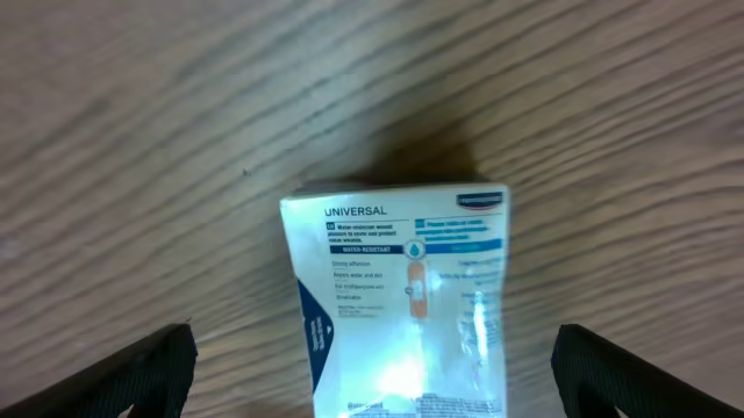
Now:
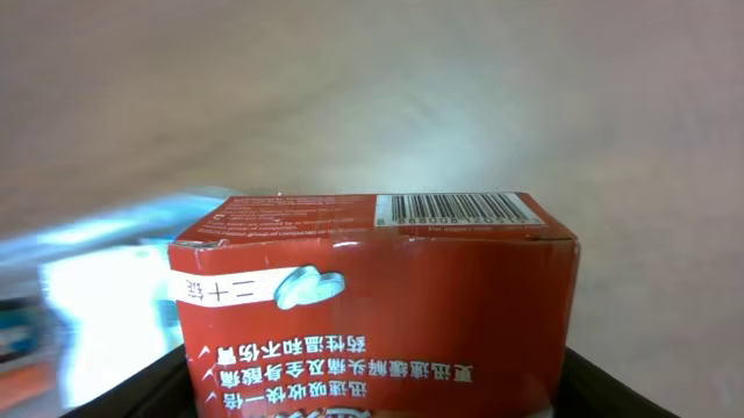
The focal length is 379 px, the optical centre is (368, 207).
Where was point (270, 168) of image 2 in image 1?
out of view
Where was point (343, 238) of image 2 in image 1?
moved
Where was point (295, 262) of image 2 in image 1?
moved
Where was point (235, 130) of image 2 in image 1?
out of view
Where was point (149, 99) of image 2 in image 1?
out of view
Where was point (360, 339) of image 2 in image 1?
moved
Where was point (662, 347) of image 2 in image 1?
out of view
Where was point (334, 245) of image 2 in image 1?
moved
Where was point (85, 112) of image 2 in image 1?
out of view
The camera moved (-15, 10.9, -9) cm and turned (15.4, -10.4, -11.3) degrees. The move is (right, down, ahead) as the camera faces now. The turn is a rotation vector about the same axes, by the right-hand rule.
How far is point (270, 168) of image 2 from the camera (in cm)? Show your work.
Same point in image 1: out of view, so can't triangulate
Estimated depth ~ 30.4 cm
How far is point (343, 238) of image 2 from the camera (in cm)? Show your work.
Same point in image 1: it moved, so can't triangulate
Estimated depth ~ 6.6 cm
